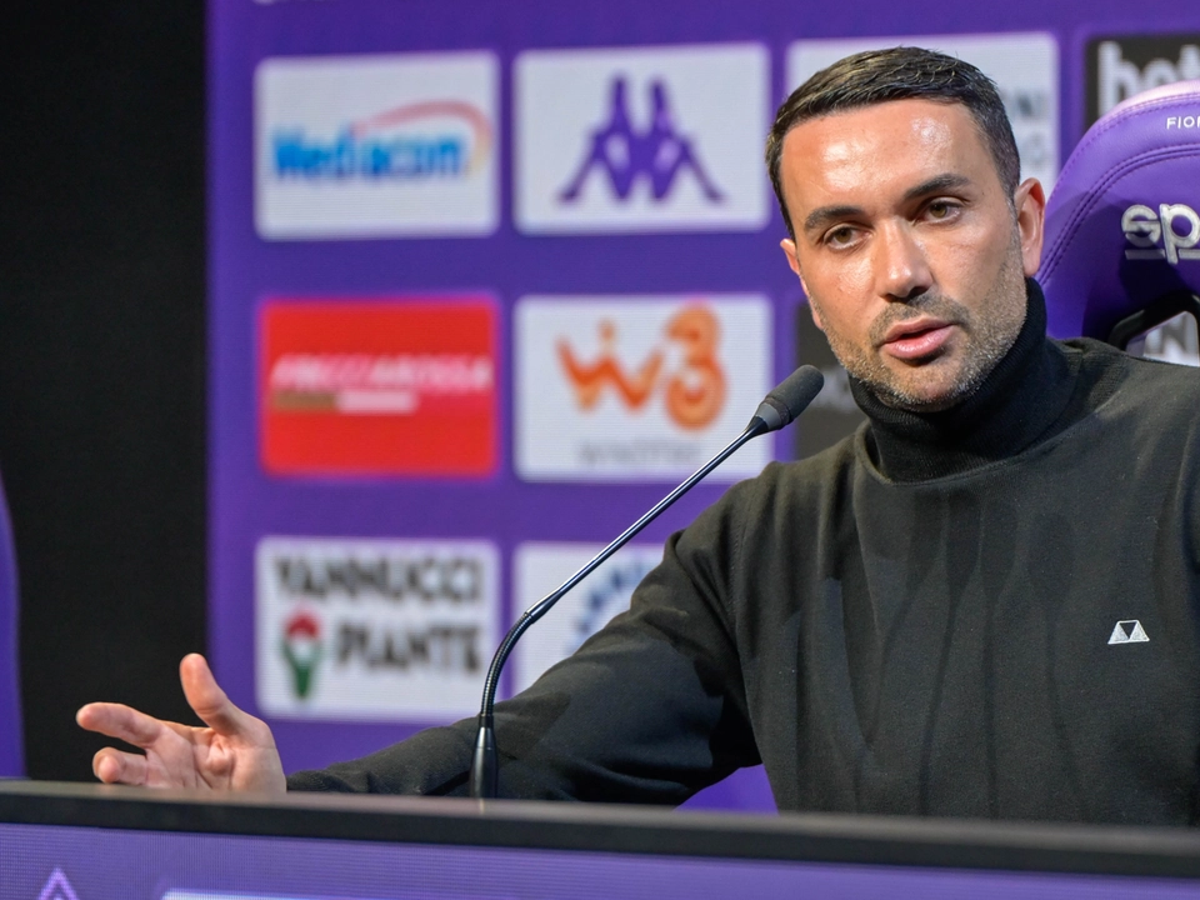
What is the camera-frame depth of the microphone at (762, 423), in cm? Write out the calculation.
Opposite edges: (809, 364), (469, 789)
Physical size across the view ≈ 33.3 cm
Apparent size = √((809 - 469)² + (789 - 364)²) = 544 px
Focal length ≈ 9480 px
Depth = focal length · physical size / apparent size = 9480 · 33.3 / 544 = 580.3 cm
